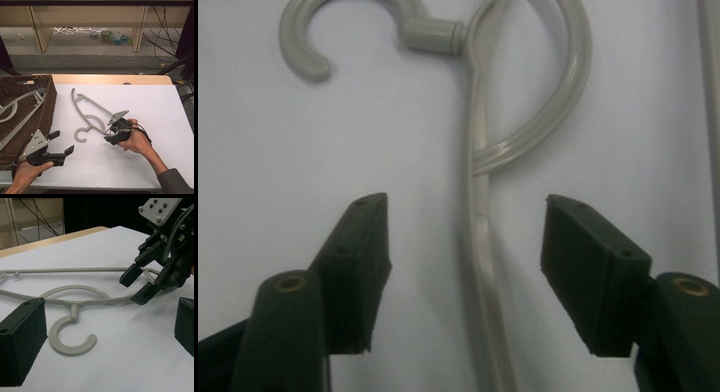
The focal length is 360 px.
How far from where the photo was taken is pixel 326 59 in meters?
0.15

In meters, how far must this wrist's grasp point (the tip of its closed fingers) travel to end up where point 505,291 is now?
0.03

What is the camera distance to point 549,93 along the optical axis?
156 millimetres

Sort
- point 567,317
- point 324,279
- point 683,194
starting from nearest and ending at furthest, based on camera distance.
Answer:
1. point 324,279
2. point 567,317
3. point 683,194

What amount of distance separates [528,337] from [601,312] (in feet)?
0.18

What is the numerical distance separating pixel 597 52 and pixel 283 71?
0.462 ft

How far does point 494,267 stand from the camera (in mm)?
129

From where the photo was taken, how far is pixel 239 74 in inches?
5.76

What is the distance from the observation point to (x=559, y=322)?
12.4 cm

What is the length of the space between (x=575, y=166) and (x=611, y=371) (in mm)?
75

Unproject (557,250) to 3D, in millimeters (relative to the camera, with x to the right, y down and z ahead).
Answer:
(25, 14, 92)

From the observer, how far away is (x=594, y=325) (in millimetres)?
76

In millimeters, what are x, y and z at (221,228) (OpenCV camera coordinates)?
(-87, 12, 124)

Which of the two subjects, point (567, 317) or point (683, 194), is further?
point (683, 194)

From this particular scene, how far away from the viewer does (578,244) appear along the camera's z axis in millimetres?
83

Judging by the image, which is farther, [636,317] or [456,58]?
[456,58]

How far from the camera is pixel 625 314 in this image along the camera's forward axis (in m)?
0.07

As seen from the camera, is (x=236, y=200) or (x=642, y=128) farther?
(x=642, y=128)

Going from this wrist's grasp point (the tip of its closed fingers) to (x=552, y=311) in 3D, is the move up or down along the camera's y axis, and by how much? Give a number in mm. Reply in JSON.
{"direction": "down", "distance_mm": 33}

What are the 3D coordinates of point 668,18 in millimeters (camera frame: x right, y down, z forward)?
(101, -85, 177)

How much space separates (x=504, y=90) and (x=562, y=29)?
0.151 ft

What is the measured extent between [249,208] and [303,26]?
0.09 metres

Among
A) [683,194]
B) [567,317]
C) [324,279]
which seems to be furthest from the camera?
[683,194]

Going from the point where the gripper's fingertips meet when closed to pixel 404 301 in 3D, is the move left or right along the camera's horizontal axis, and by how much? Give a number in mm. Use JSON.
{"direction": "left", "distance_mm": 20}

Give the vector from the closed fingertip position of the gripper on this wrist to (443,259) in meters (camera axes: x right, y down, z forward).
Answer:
(-0.007, 0.016, 0.016)

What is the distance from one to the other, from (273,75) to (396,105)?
5.5 cm

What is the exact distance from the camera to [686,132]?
0.511 ft
